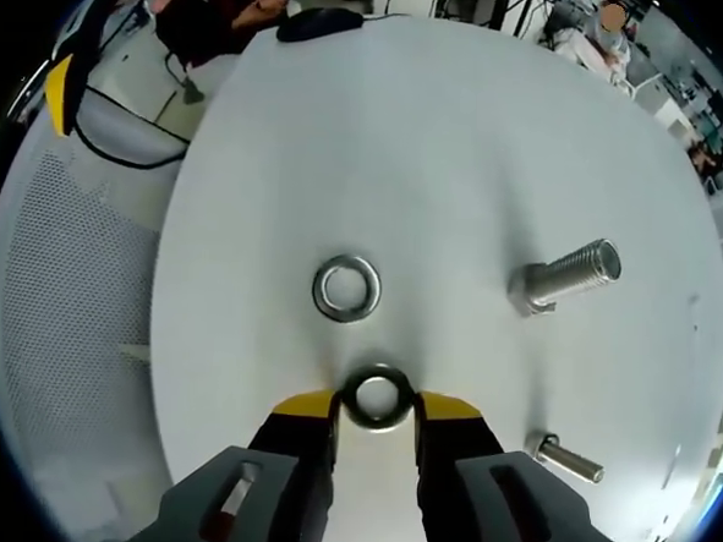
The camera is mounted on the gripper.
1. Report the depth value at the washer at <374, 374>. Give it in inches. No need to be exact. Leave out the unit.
5
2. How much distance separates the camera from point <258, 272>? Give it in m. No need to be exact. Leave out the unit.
0.14
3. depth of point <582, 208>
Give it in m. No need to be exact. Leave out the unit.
0.14
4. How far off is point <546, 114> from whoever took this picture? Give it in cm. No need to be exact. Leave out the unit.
17
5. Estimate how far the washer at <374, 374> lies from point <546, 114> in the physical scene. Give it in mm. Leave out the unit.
280
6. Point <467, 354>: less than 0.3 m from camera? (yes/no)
Yes.
